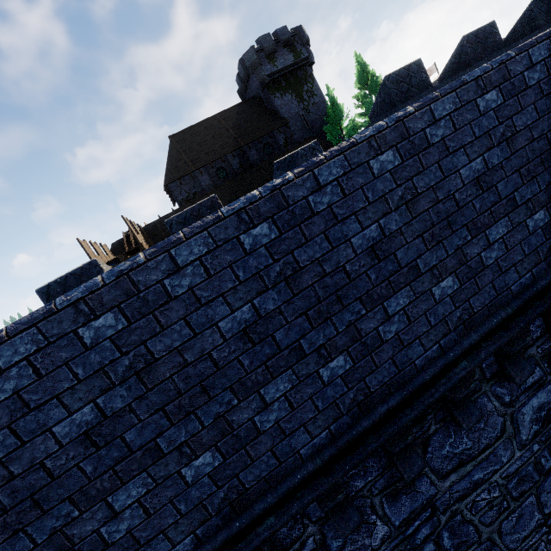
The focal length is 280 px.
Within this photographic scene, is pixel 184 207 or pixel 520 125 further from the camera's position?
pixel 184 207

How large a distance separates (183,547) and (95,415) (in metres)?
1.45

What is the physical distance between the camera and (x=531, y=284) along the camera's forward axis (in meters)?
3.28

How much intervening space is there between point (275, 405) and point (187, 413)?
2.63 ft

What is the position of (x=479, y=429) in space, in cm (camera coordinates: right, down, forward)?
(284, 213, 382)

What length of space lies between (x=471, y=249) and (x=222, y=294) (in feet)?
9.05

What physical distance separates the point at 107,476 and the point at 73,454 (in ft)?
1.08

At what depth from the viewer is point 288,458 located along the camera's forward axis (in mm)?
2652

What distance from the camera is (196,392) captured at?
2.43 metres

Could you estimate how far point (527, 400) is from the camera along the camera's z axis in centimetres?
400

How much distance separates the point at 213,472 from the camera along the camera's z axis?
8.17ft

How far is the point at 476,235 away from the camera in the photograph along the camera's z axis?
121 inches

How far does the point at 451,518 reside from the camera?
12.3 ft

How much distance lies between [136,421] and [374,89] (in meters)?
33.3

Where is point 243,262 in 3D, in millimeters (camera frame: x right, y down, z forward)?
(-291, -120, 2484)

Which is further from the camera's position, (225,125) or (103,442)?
(225,125)

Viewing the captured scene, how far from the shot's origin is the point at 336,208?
2.67 m

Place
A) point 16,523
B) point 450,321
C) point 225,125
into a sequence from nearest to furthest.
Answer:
1. point 16,523
2. point 450,321
3. point 225,125

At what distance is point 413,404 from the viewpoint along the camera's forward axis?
3086 mm

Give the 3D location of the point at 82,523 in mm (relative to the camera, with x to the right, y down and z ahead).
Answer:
(-1583, 2027, 2256)

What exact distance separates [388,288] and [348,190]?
1.08 metres

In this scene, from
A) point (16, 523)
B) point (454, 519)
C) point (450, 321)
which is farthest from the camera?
point (454, 519)

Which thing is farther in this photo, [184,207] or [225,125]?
[225,125]
